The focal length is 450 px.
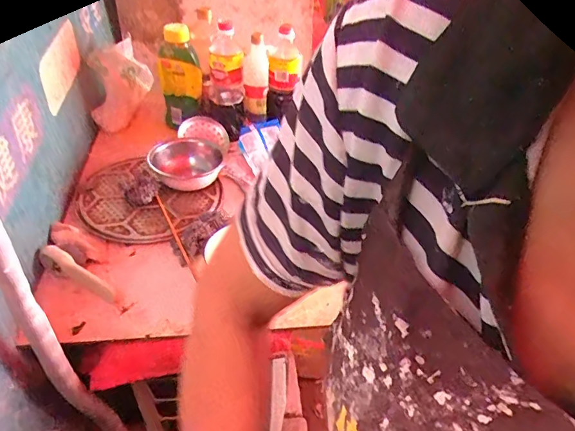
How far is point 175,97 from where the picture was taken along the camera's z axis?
3.304ft

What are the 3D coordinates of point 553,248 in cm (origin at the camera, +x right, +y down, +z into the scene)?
(10.6, 1.3, 17.8)

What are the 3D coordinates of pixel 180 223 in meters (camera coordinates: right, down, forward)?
(-0.201, 0.015, 0.837)

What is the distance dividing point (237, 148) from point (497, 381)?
88.9cm

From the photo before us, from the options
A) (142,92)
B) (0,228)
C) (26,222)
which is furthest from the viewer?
(142,92)

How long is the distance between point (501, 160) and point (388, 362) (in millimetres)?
118

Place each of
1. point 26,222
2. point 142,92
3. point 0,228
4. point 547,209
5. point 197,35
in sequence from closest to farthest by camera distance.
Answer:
point 547,209 → point 0,228 → point 26,222 → point 197,35 → point 142,92

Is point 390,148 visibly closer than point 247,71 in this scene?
Yes

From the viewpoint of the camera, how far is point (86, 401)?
0.749 metres

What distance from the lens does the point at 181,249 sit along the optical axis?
79.5 centimetres

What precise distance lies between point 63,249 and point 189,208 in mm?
232

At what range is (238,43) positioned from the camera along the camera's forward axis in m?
0.900

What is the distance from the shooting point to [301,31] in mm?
1168

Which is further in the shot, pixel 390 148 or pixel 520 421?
pixel 390 148

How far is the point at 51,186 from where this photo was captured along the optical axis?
0.874 meters

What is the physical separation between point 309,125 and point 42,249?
0.670 meters

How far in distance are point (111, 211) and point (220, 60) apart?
0.364m

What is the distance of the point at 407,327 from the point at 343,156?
9.6 cm

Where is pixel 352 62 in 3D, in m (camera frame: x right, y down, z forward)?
(0.034, -0.080, 0.233)

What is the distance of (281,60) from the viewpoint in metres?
0.912

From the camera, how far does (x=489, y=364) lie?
0.194 metres

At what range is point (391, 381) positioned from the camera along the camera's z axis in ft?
0.774
